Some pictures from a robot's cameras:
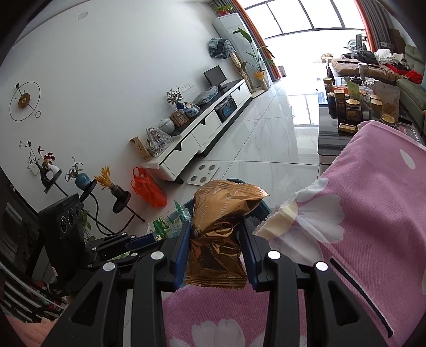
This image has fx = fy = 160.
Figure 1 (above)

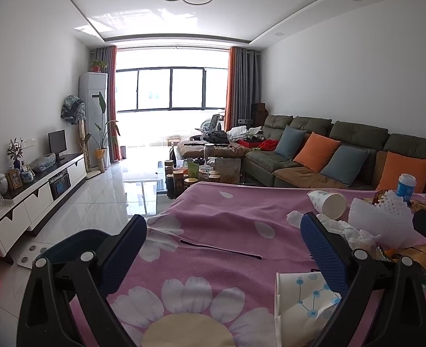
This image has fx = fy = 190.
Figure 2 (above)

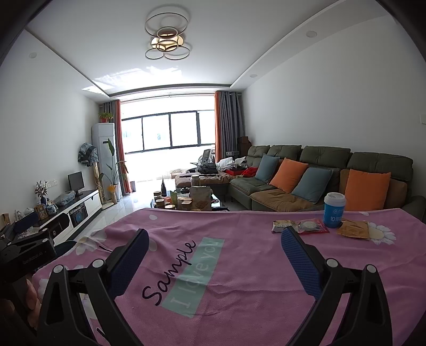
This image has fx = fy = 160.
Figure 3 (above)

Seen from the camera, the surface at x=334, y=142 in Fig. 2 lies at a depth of 1.54 metres.
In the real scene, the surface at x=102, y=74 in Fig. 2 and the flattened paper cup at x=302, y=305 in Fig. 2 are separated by 3.65 metres, point to point.
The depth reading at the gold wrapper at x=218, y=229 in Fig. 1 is 0.11 metres.
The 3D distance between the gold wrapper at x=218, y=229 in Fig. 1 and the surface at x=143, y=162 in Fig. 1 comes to 1.66 metres.
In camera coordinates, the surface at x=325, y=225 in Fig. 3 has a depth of 0.31 metres.
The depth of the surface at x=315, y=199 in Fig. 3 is 1.24 metres.
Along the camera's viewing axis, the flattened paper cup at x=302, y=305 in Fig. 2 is 0.12 metres out.
